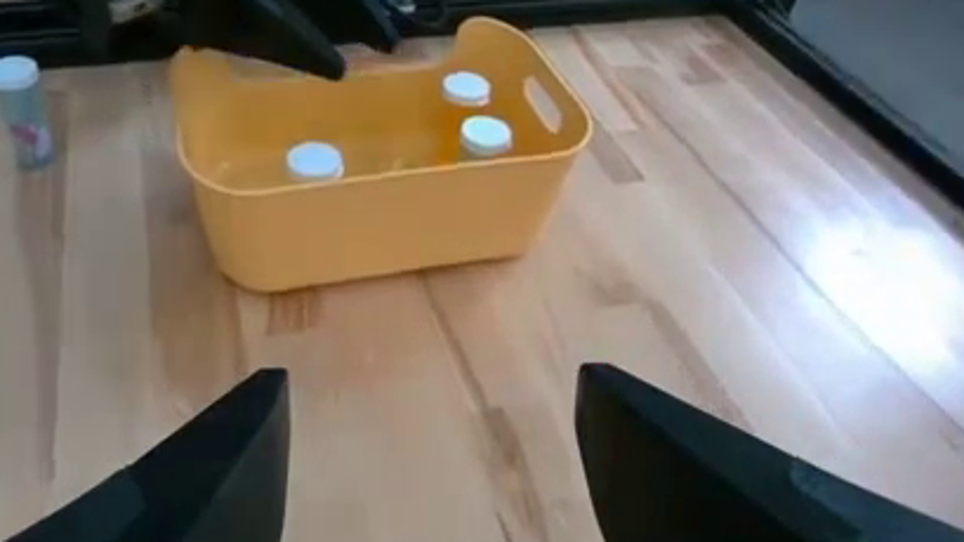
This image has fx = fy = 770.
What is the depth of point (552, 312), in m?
0.394
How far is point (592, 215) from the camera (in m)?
0.451
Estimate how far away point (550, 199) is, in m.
0.387
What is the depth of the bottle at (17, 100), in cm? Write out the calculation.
Physical size: about 6.4 cm
Edges: (8, 58), (33, 168)
Size in pixels = sqrt((33 - 8)^2 + (168 - 58)^2) = 113 px
Distance = focal length * physical size / size in pixels = 770 * 6.4 / 113 = 43.6 cm
